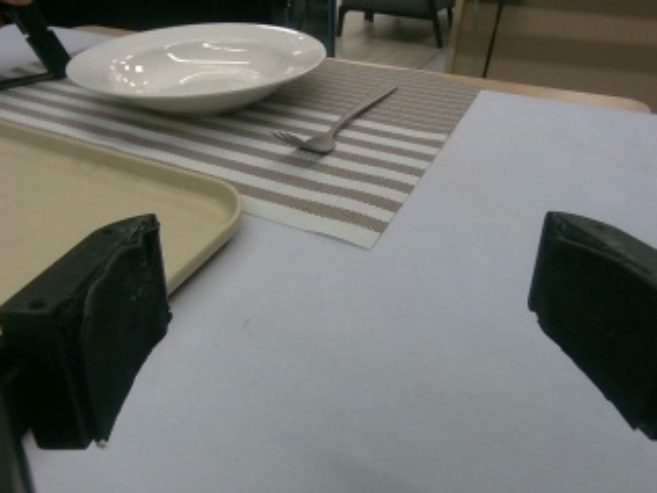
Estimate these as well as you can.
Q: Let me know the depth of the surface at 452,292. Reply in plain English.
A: About 202 mm from the camera.
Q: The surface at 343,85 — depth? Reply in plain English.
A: About 428 mm.
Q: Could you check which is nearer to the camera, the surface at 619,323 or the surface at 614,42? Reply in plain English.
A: That would be the surface at 619,323.
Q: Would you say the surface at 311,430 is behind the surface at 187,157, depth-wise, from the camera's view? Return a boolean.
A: false
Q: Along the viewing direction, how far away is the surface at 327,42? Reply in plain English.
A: The surface at 327,42 sits about 2150 mm away.
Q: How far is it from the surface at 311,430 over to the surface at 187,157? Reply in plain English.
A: It's about 218 mm.
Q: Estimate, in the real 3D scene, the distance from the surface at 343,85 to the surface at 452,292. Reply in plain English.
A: Best guess: 288 mm.
